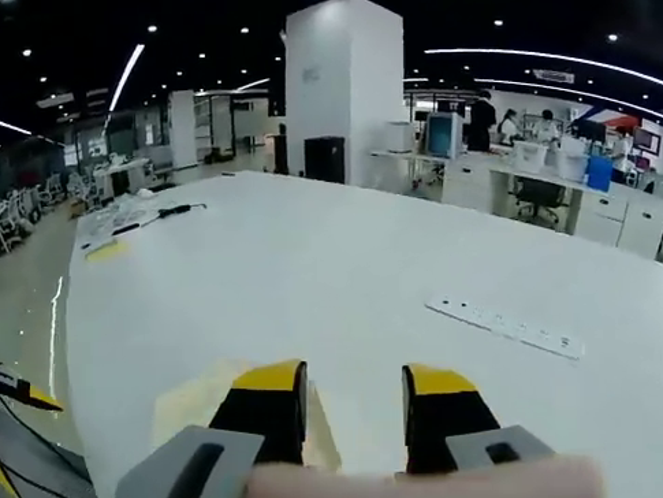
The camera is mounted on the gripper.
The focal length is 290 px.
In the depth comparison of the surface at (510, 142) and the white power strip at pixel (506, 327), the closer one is the white power strip at pixel (506, 327).
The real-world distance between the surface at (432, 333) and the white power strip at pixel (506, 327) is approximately 12.9 cm.
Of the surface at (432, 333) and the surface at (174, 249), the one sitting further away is the surface at (174, 249).
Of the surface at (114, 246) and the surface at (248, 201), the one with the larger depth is the surface at (248, 201).
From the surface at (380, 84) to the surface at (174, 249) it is 300.1 cm.
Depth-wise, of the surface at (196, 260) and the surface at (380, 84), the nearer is the surface at (196, 260).
